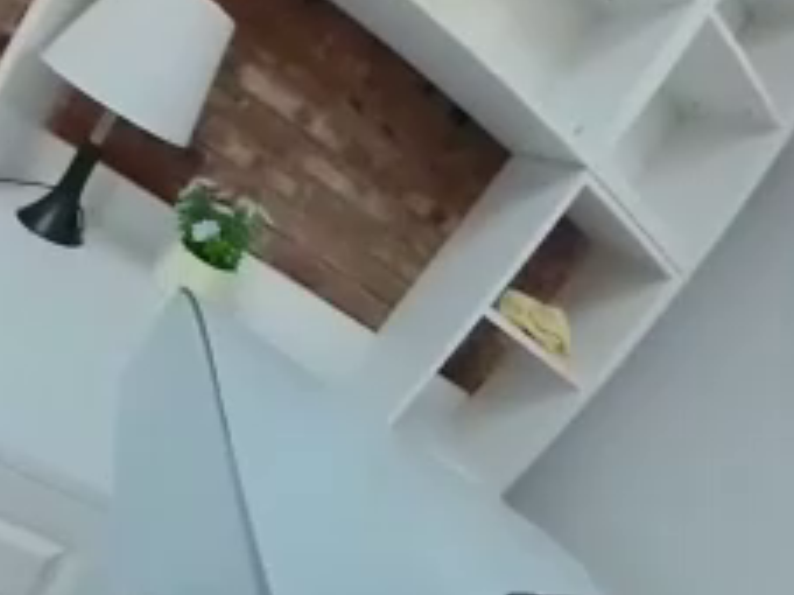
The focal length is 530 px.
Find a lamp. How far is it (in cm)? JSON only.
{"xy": [141, 50], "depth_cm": 52.5}
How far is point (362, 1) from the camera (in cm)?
67.6
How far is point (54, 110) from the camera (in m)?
0.77
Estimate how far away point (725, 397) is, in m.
0.93
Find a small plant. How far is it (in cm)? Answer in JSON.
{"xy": [218, 225], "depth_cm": 67.5}
